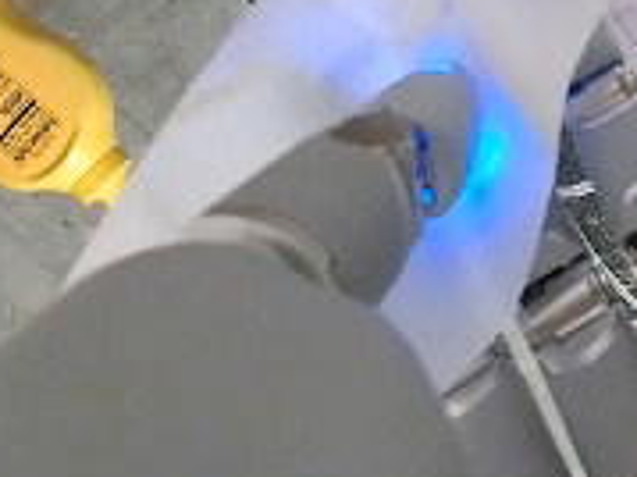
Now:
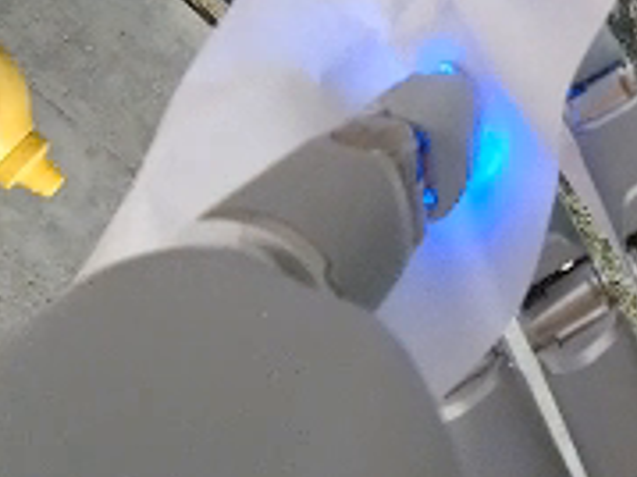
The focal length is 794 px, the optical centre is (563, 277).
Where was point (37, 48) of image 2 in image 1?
[129, 69]
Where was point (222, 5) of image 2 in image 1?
hidden
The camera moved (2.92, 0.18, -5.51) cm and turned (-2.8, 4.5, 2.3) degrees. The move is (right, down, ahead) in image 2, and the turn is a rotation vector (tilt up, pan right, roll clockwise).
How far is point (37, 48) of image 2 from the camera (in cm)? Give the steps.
Same point in image 1: (129, 69)
Lens distortion: small, but non-square pixels can throw off triangulation
Estimated depth ~ 83.9 cm
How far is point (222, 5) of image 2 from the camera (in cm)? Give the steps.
Same point in image 1: hidden, so can't triangulate
Estimated depth ~ 86.5 cm
